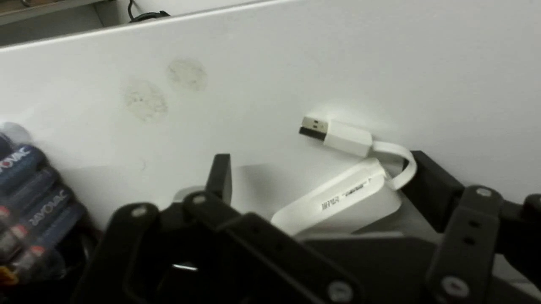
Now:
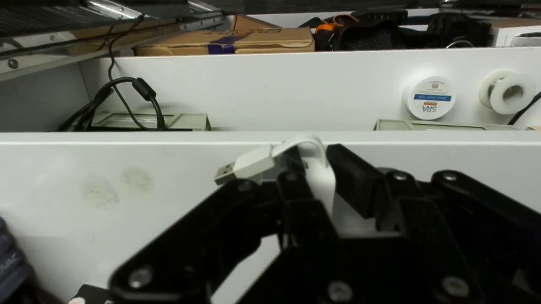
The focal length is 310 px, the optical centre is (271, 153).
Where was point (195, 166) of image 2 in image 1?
[259, 43]
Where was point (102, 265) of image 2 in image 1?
[158, 195]
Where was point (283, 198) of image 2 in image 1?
on the gripper
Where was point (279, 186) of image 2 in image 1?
on the gripper
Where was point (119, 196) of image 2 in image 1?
[168, 101]
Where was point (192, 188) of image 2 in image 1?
[257, 76]
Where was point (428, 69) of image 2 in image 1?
out of view
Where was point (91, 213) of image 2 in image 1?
[137, 130]
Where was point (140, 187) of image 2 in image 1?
[191, 85]
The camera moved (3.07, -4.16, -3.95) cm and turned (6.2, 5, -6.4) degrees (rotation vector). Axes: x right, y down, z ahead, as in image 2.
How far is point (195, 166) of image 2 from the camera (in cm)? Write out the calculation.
Match in image 1: (259, 43)
Lens distortion: small
Corrected for the turn = (259, 43) rotated by (-6.2, -5, 6.4) degrees = (243, 77)
Disparity in y = 77 − 166 = -89 px
Pixels from centre = 77 − 153 = -76 px
Depth = (focal length × move down − pixels from centre × move ahead) ÷ disparity = (310 × (-4.16) − (-76) × (-3.95)) ÷ (-89) = (-1289.6 − 300.2) ÷ (-89) = -1589.8 ÷ (-89) = 17.9 cm
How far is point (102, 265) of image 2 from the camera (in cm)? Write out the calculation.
Match in image 1: (158, 195)
Lens distortion: small
Corrected for the turn = (158, 195) rotated by (-6.2, -5, 6.4) degrees = (118, 217)
Disparity in y = 217 − 265 = -48 px
Pixels from centre = 217 − 153 = 64 px
Depth = (focal length × move down − pixels from centre × move ahead) ÷ disparity = (310 × (-4.16) − 64 × (-3.95)) ÷ (-48) = (-1289.6 − (-252.8)) ÷ (-48) = -1036.8 ÷ (-48) = 21.6 cm
